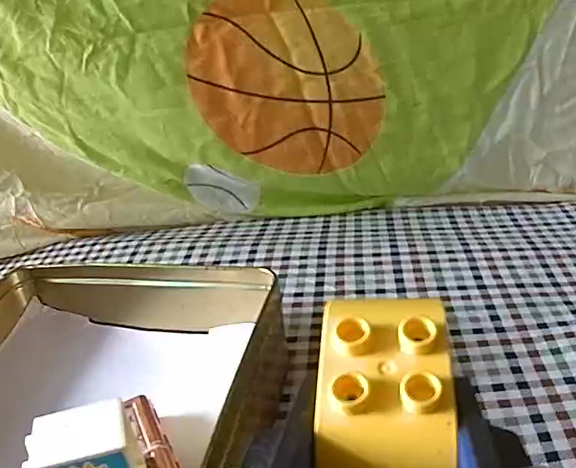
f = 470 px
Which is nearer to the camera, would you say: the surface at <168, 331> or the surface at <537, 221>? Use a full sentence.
Between the surface at <537, 221> and the surface at <168, 331>, the nearer to the camera turns out to be the surface at <168, 331>.
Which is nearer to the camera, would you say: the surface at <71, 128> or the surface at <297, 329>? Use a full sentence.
Between the surface at <297, 329> and the surface at <71, 128>, the nearer to the camera turns out to be the surface at <297, 329>.
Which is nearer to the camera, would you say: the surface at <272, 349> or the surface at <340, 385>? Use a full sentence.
Between the surface at <340, 385> and the surface at <272, 349>, the nearer to the camera turns out to be the surface at <340, 385>.
